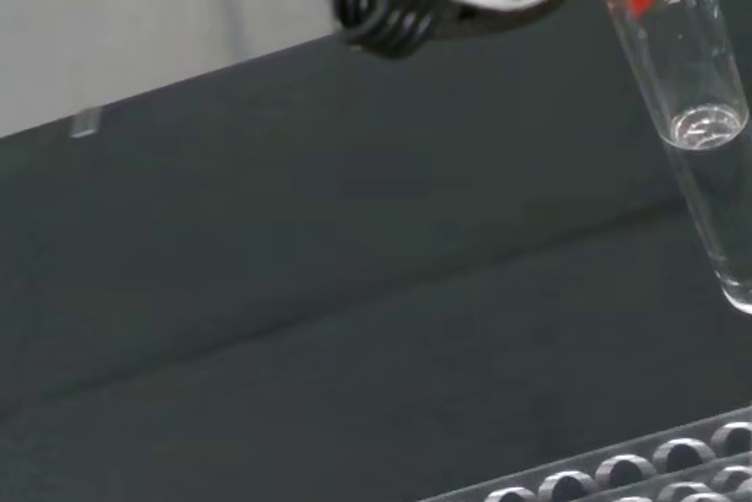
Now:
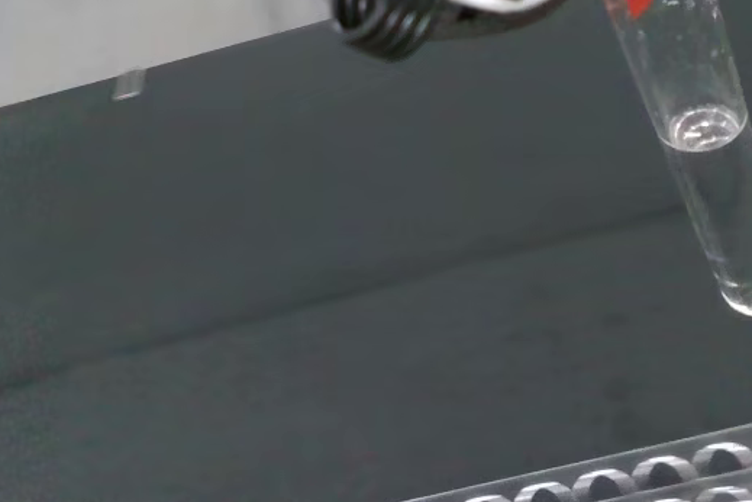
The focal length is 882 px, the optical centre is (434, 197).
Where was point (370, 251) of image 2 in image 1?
[309, 280]
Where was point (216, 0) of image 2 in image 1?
[184, 34]
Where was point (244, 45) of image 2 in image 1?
[194, 81]
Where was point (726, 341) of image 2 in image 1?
[643, 356]
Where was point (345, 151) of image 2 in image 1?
[289, 182]
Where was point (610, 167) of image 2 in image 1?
[541, 190]
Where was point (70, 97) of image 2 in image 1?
[25, 138]
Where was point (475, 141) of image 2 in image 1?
[414, 168]
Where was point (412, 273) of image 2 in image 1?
[349, 300]
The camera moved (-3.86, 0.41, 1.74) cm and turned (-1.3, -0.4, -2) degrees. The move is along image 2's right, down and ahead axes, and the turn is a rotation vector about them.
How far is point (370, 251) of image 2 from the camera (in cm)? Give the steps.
Same point in image 1: (309, 280)
Lens distortion: small
Without the rotation = (309, 280) rotated by (1.3, 0.4, 2) degrees = (313, 255)
Shift in x = 313 − 370 = -57 px
Pixels from centre = 313 − 434 = -121 px
Depth = (focal length × move right − pixels from centre × move ahead) ÷ shift = (882 × (-3.86) − (-121) × 1.74) ÷ (-57) = (-3404.52 − (-210.54)) ÷ (-57) = -3193.98 ÷ (-57) = 56.0 cm
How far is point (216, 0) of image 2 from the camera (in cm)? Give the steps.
Same point in image 1: (184, 34)
Lens distortion: small
Without the rotation = (184, 34) rotated by (1.3, 0.4, 2) degrees = (196, 5)
Shift in x = 196 − 216 = -20 px
Pixels from centre = 196 − 434 = -238 px
Depth = (focal length × move right − pixels from centre × move ahead) ÷ shift = (882 × (-3.86) − (-238) × 1.74) ÷ (-20) = (-3404.52 − (-414.12)) ÷ (-20) = -2990.4 ÷ (-20) = 149.5 cm
